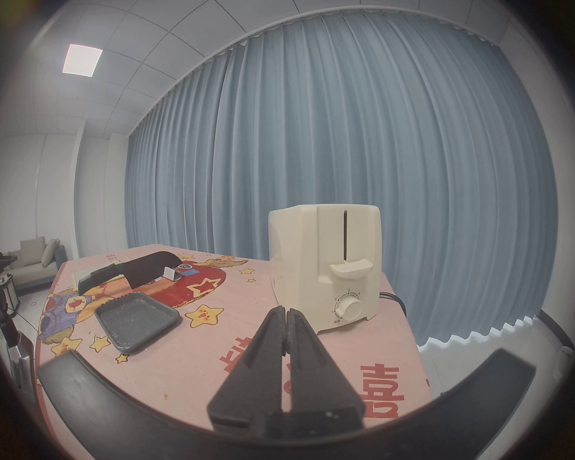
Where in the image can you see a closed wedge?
(287, 317)

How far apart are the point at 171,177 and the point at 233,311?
1886 mm

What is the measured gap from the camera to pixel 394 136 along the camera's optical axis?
701 mm

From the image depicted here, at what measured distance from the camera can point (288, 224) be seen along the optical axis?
0.194 meters

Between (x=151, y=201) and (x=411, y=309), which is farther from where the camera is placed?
(x=151, y=201)

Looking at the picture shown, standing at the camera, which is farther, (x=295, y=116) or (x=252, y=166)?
(x=252, y=166)

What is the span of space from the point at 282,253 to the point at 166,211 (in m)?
1.947

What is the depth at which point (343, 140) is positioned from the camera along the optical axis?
2.645ft

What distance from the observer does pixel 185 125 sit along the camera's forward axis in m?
1.322

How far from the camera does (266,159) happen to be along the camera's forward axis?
3.281ft

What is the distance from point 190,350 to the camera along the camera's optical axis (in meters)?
0.136

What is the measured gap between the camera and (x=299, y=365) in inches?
1.93

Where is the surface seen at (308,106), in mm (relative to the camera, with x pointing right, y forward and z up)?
(139, 836, 798)

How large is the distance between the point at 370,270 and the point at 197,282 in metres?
0.353

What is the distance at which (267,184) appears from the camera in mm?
1013

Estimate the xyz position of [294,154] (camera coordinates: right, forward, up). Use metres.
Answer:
(0.049, 0.926, 0.475)

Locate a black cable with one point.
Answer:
(393, 297)

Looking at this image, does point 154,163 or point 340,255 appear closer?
point 340,255

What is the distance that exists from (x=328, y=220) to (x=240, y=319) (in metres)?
0.186
